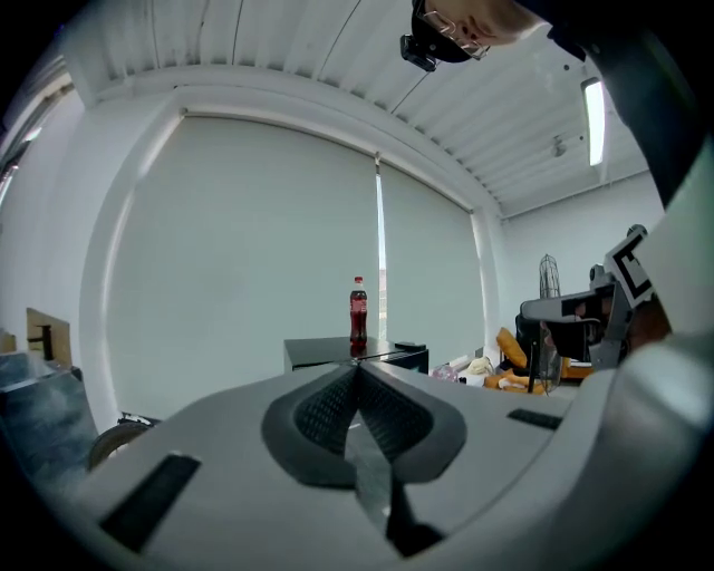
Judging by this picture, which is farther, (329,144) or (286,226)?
(329,144)

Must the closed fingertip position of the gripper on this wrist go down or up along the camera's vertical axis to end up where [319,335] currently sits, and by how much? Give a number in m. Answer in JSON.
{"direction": "down", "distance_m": 0.244}

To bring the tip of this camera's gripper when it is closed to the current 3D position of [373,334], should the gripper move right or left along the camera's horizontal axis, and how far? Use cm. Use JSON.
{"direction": "right", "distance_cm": 9.2}

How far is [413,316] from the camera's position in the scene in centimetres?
128.7

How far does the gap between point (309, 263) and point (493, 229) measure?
273.9cm

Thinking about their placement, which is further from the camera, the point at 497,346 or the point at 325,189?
the point at 497,346

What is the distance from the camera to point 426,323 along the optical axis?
1356mm

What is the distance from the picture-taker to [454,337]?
60.86 inches

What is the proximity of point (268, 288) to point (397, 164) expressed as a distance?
5.240 ft

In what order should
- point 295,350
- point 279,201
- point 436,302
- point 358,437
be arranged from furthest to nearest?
point 436,302, point 279,201, point 295,350, point 358,437

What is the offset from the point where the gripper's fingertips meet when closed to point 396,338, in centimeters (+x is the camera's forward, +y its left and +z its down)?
(107.0, -27.2, 35.1)

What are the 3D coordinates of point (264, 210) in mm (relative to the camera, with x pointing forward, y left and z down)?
(858, 539, -424)

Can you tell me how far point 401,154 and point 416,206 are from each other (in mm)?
532

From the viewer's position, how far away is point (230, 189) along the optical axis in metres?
0.765

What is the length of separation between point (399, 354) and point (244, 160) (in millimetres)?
1350

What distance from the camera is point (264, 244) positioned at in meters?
0.840

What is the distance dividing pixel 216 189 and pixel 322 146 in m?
0.844

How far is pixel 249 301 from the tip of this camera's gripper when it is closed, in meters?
0.868

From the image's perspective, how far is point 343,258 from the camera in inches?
41.73

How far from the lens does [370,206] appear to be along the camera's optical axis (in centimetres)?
123.1

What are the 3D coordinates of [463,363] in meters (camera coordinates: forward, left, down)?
(1.772, -1.302, 0.989)

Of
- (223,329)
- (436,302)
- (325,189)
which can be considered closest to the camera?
(223,329)

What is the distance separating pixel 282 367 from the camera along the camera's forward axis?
2.633 feet

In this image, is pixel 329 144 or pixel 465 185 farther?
pixel 465 185

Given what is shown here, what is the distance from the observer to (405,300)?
4.160 ft

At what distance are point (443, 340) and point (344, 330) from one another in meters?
1.026

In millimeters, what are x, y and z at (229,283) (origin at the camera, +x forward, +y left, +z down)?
(731, 651, 3)
